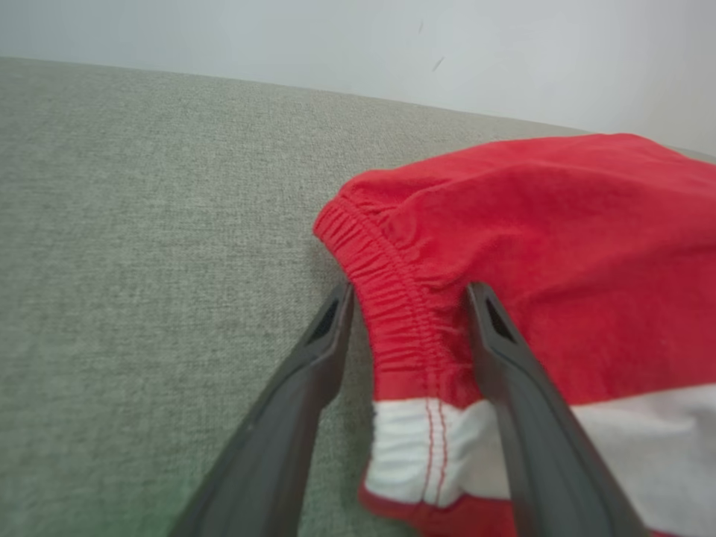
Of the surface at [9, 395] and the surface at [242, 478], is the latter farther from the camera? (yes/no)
no
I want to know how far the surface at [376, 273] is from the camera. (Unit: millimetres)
106
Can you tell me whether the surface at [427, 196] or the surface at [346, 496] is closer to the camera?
surface at [346, 496]
